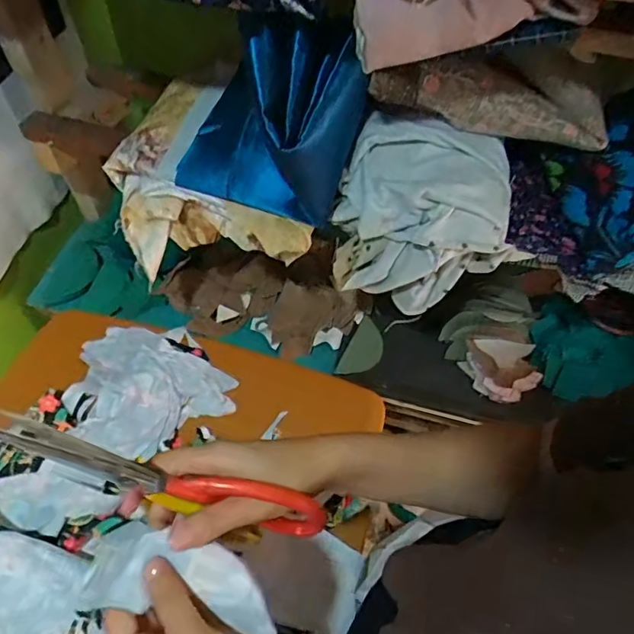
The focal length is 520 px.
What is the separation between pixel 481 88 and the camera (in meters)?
0.516

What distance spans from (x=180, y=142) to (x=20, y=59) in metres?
0.285

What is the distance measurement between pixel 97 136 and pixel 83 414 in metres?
0.381

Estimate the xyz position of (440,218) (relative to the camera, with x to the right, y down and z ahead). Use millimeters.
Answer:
(126, -101, 532)

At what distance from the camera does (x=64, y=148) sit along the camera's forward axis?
2.380ft

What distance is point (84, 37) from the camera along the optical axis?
89.2 cm

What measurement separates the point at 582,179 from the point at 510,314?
26.7cm

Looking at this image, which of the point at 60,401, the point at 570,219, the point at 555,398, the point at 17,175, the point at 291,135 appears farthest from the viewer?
the point at 17,175

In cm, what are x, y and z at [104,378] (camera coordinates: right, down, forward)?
(-25.8, 7.4, 63.3)

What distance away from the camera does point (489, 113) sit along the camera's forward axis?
0.534 meters

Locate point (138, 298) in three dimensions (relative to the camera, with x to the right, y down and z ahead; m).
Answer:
(-0.289, -0.030, 0.845)

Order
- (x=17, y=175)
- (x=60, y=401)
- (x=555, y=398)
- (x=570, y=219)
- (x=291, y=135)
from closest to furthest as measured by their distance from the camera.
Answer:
1. (x=291, y=135)
2. (x=570, y=219)
3. (x=60, y=401)
4. (x=555, y=398)
5. (x=17, y=175)

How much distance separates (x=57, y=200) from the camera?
0.938m

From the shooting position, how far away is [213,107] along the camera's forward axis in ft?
1.976

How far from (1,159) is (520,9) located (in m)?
0.746

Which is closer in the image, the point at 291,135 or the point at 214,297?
the point at 291,135

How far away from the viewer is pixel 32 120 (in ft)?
2.259

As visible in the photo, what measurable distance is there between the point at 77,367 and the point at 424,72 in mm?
563

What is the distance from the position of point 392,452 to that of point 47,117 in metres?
0.634

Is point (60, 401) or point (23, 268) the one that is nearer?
point (60, 401)

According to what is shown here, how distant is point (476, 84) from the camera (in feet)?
1.684

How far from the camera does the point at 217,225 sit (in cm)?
60.9

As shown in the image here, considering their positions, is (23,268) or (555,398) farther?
(23,268)
